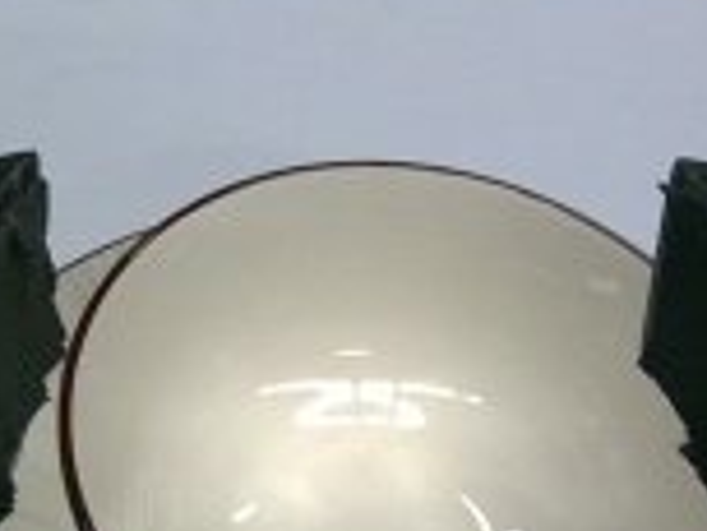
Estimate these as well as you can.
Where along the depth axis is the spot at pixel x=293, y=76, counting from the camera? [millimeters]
Approximately 336 mm.
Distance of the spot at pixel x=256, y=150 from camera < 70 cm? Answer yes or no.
Yes.
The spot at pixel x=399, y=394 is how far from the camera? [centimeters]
Approximately 24 cm.
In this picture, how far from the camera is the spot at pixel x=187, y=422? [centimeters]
Approximately 21 cm.
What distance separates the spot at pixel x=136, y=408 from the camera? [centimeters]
Approximately 19 cm.
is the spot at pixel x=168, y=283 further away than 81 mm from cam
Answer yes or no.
Yes.
